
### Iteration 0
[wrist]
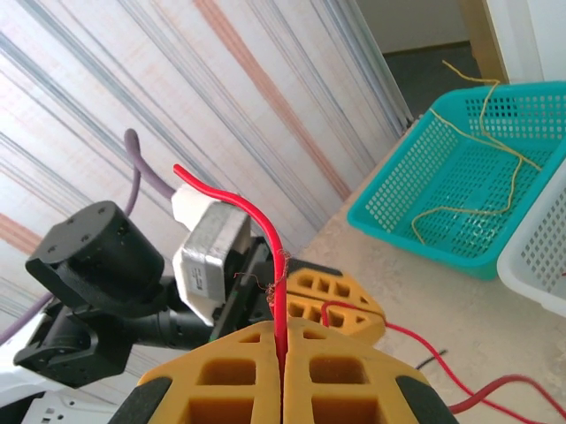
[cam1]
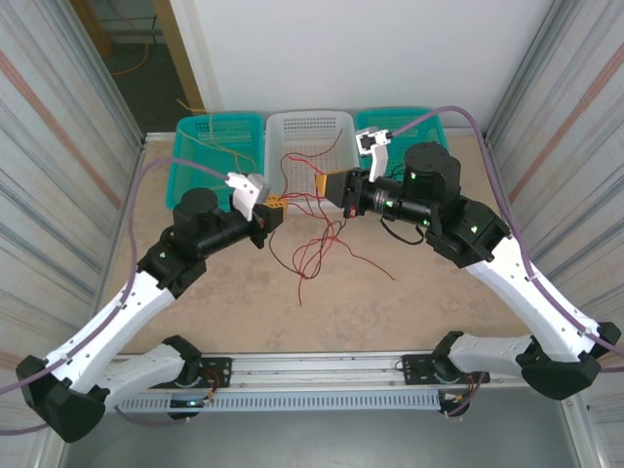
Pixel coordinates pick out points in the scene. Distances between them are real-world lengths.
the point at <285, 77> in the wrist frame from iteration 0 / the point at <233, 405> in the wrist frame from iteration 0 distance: 76.1 centimetres
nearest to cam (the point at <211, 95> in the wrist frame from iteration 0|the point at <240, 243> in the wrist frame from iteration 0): the point at <240, 243> in the wrist frame from iteration 0

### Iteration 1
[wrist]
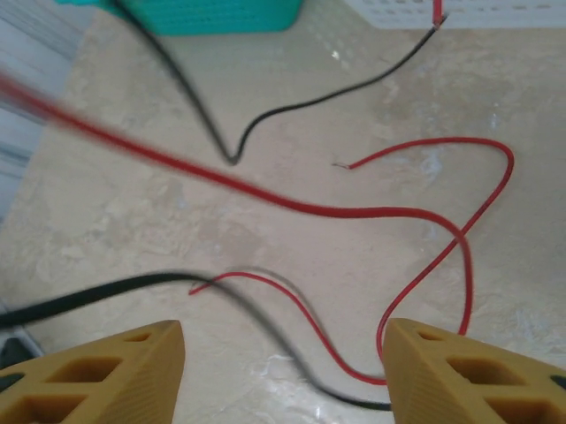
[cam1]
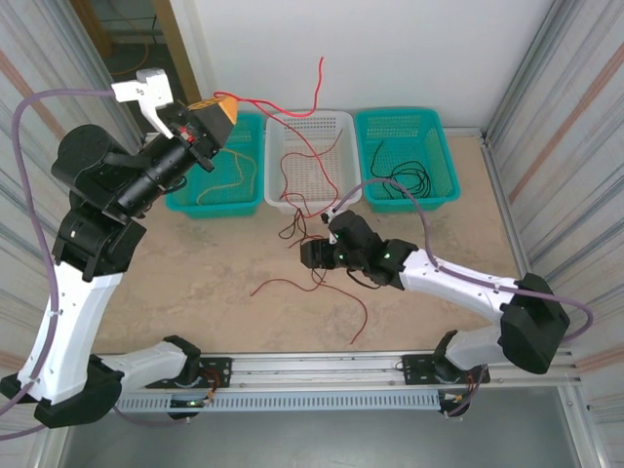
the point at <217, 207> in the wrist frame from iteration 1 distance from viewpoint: 31.0 centimetres
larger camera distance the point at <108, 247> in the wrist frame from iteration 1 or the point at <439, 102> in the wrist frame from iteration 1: the point at <108, 247> in the wrist frame from iteration 1

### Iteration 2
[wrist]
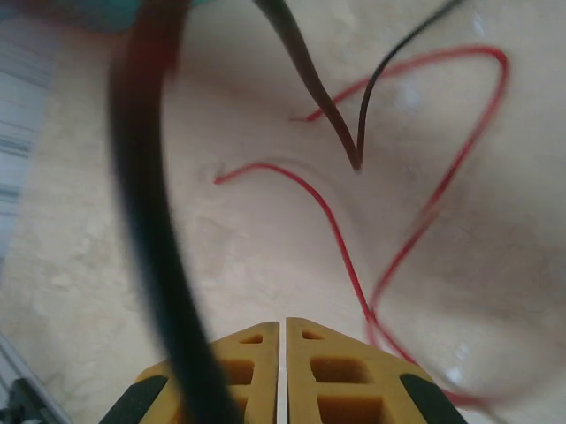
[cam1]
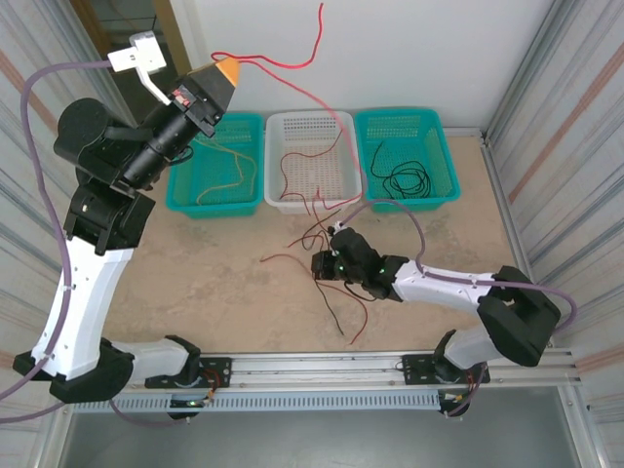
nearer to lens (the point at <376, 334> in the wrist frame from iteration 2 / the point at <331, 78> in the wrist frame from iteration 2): the point at <376, 334> in the wrist frame from iteration 2
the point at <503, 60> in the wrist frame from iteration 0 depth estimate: 68.2 centimetres
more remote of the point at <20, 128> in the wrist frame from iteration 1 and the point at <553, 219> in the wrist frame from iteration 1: the point at <20, 128> in the wrist frame from iteration 1
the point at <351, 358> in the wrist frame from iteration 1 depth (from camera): 22.4 centimetres
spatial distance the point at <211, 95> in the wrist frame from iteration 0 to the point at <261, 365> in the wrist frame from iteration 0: 68.3 centimetres
